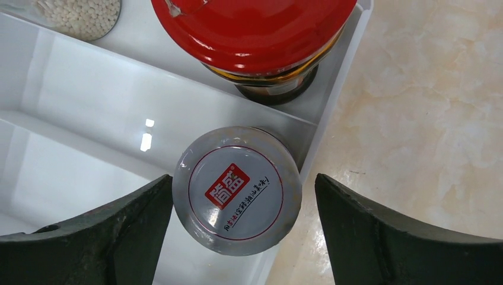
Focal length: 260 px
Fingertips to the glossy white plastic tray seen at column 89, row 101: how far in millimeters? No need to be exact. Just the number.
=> 174
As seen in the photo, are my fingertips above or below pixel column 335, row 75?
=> below
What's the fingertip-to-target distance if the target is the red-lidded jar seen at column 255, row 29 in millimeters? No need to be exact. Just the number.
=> 93
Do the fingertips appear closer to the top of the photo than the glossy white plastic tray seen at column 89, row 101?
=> no
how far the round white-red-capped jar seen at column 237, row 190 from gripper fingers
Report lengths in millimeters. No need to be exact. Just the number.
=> 32
